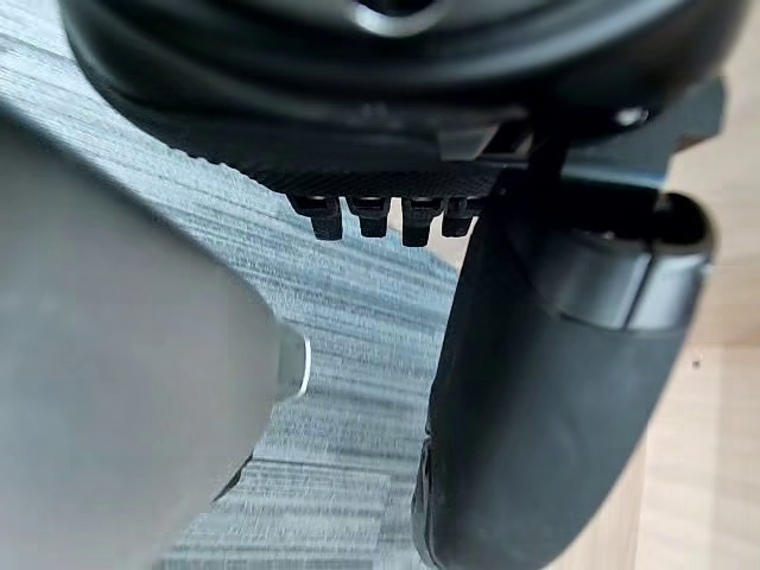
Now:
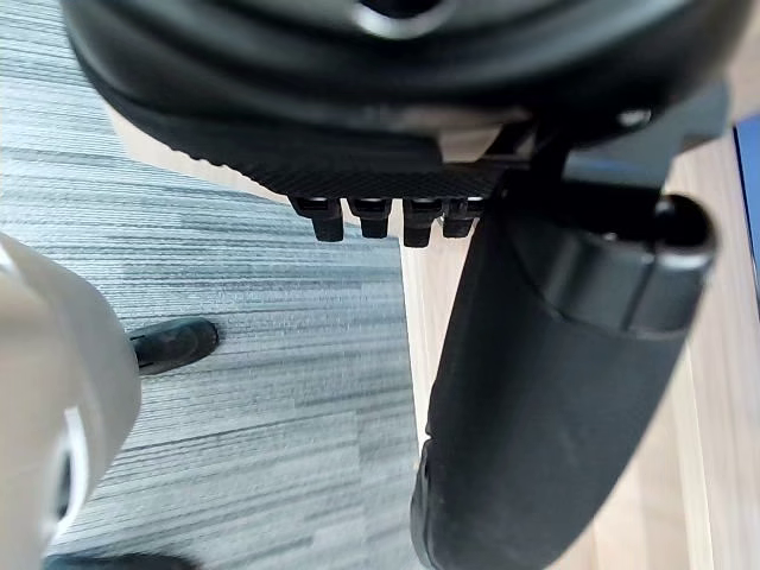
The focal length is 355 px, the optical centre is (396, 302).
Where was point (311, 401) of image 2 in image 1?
[346, 450]
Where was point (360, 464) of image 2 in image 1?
[377, 544]
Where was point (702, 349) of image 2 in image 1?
out of view
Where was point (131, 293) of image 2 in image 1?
hidden
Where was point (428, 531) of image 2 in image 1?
on the gripper
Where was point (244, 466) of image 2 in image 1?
[249, 506]
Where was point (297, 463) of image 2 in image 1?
[308, 521]
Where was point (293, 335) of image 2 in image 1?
[350, 366]
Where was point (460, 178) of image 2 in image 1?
on the gripper
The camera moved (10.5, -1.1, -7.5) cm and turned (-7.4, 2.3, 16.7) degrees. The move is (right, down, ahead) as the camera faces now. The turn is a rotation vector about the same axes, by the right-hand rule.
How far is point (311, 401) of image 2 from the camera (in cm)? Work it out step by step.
Same point in image 1: (346, 450)
Lens distortion: small
Corrected for the turn = (346, 450) rotated by (7.4, -2.3, -16.7) degrees = (371, 409)
Parallax in x = 371 − 311 = 60 px
Pixels from centre = 371 − 396 = -25 px
Depth = (focal length × move right − pixels from centre × move ahead) ÷ parallax = (355 × 10.5 − (-25) × (-7.5)) ÷ 60 = (3727.5 − 187.5) ÷ 60 = 3540 ÷ 60 = 59.0 cm
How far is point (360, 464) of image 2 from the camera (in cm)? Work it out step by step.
Same point in image 1: (377, 544)
Lens distortion: small
Corrected for the turn = (377, 544) rotated by (7.4, -2.3, -16.7) degrees = (424, 480)
Parallax in x = 424 − 360 = 64 px
Pixels from centre = 424 − 396 = 28 px
Depth = (focal length × move right − pixels from centre × move ahead) ÷ parallax = (355 × 10.5 − 28 × (-7.5)) ÷ 64 = (3727.5 − (-210)) ÷ 64 = 3937.5 ÷ 64 = 61.5 cm
